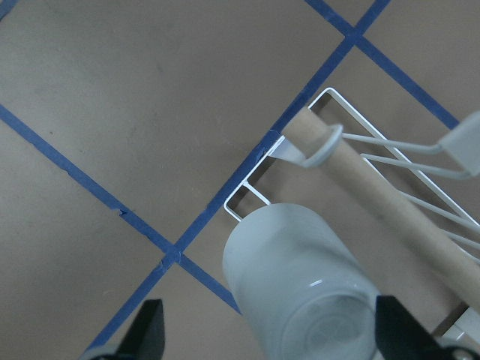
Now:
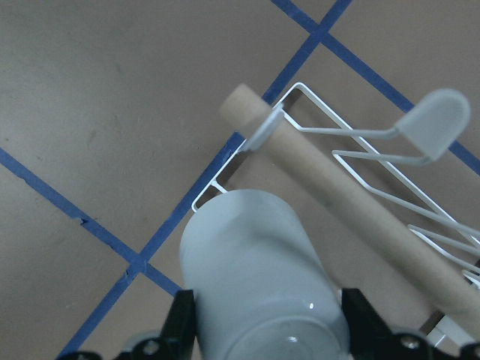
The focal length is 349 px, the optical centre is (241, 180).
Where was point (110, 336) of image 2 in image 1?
hidden
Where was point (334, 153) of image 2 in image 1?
[363, 156]
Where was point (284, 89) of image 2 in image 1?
[316, 92]
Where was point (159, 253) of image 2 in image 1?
[193, 245]
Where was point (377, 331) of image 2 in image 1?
on the gripper
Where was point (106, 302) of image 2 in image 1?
[142, 289]
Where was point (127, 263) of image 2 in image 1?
[162, 253]
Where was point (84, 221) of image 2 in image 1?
[123, 212]
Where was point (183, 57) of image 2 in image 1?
[221, 57]
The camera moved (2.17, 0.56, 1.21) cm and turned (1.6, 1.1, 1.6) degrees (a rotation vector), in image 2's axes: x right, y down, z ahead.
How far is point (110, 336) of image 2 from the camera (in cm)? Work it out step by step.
Match in image 1: hidden, so can't triangulate
Depth by eye ≈ 29.0 cm
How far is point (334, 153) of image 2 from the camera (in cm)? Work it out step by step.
Match in image 1: (363, 156)
Lens distortion: small
Without the rotation = (363, 156) rotated by (-1.6, -1.1, -1.6) degrees = (355, 163)
Parallax in x = 355 - 334 = 21 px
Pixels from centre = 355 - 241 = 114 px
Depth = (focal length × move right - pixels from centre × move ahead) / parallax = (349 × 2.17 - 114 × 1.21) / 21 = (757.33 - 137.94) / 21 = 619.39 / 21 = 29.5 cm
